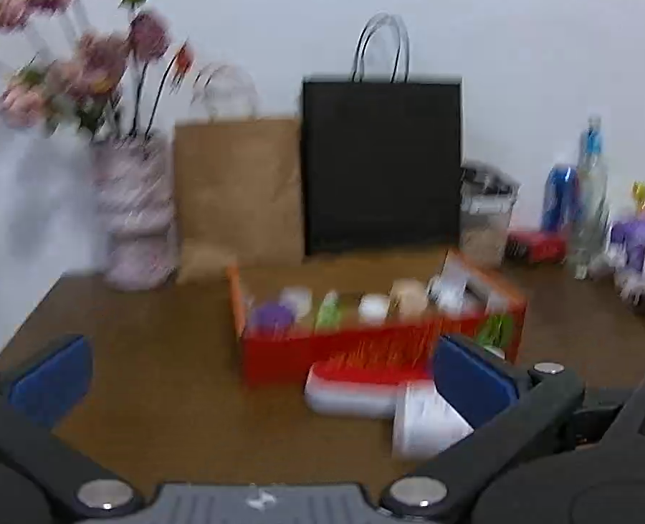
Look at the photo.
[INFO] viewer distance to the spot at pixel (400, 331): 56.8 centimetres
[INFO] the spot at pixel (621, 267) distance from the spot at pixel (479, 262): 26.0 centimetres
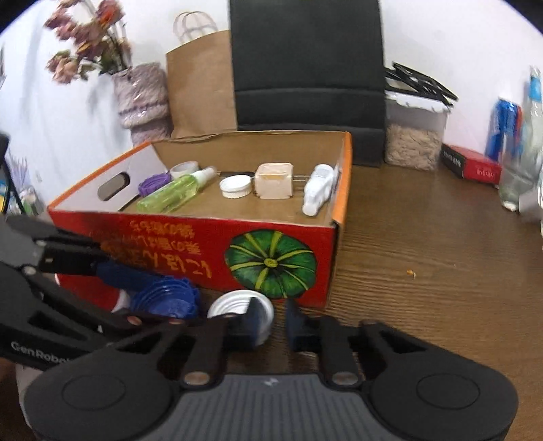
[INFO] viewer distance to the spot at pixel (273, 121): 39.5 centimetres
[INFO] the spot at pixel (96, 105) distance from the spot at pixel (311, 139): 79.7 centimetres
